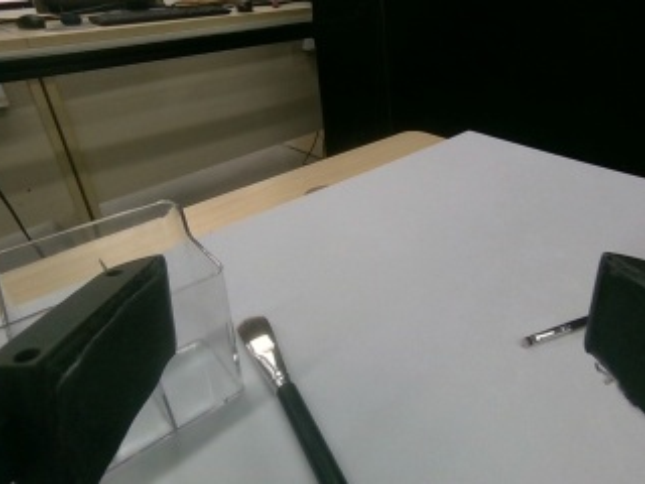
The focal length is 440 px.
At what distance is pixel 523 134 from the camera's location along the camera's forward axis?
1.08 m

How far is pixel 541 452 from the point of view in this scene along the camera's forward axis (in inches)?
8.28

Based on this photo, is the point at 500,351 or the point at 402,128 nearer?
the point at 500,351

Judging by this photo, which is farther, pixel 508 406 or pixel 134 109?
pixel 134 109

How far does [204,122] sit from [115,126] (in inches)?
11.83

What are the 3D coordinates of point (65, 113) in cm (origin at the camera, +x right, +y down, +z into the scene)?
(-72.9, -36.3, 125.6)

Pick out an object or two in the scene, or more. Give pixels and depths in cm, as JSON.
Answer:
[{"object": "makeup brush", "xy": [291, 398], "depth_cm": 23.7}, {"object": "organiser box", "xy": [202, 315], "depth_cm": 20.7}, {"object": "eyeliner brush", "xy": [553, 331], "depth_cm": 27.5}]

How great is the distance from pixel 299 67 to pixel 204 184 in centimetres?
59.4

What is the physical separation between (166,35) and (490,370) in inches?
42.86

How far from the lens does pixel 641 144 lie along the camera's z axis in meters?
0.86

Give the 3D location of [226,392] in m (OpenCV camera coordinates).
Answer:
(-0.052, 0.082, 0.240)

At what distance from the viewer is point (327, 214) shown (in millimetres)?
421

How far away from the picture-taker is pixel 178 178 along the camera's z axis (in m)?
1.57

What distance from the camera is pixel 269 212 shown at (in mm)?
429

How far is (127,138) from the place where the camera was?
1.40 meters

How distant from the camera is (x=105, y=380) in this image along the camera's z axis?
2.68 inches

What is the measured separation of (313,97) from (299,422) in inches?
69.18

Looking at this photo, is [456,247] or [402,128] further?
[402,128]
